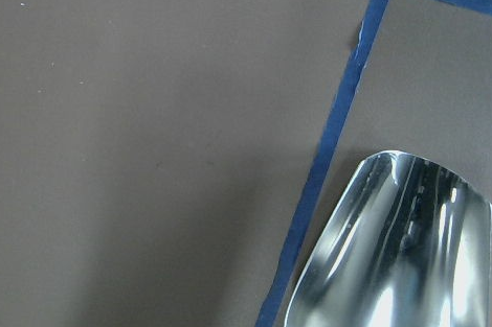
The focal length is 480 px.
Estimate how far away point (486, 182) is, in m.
0.272
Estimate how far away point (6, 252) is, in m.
0.318
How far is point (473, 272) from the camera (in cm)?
25.7
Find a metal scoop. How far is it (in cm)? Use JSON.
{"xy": [392, 288], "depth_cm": 26.0}
